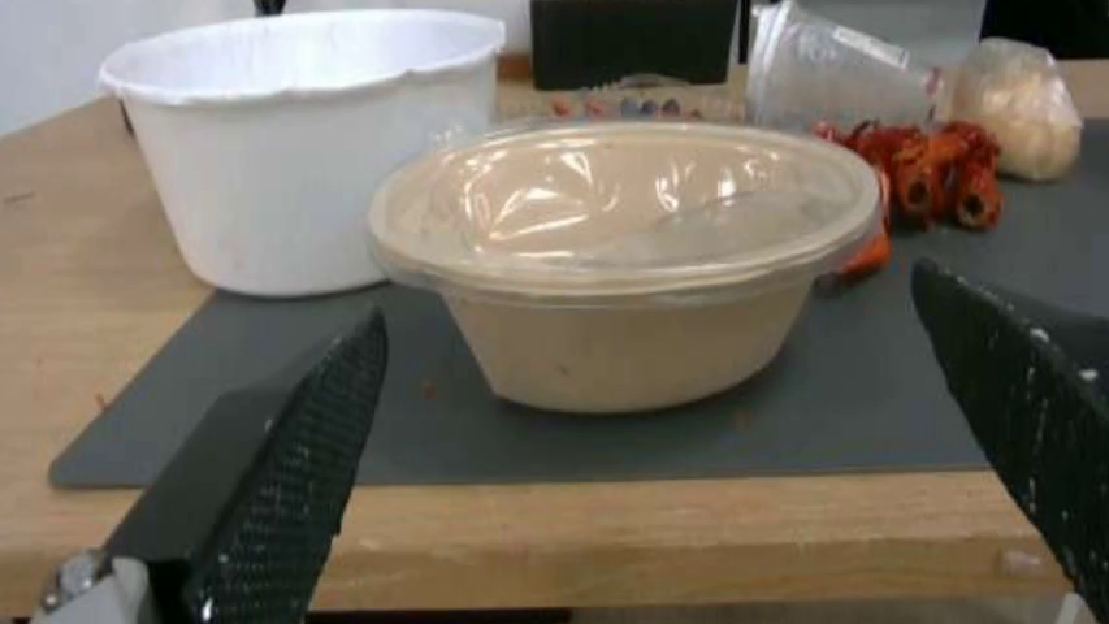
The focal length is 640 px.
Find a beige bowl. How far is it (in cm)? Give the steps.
Position in the image: (624, 312)
Opposite edges: (386, 266), (832, 266)
Size in the image = 832 − 386 = 446 px
Actual size ≈ 15.4 cm
Distance from the camera = focal length × actual size ÷ size in the image = 640 × 15.4 ÷ 446 = 22.1 cm
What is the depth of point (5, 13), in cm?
77.4
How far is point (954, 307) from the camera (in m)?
0.105
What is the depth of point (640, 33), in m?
0.698
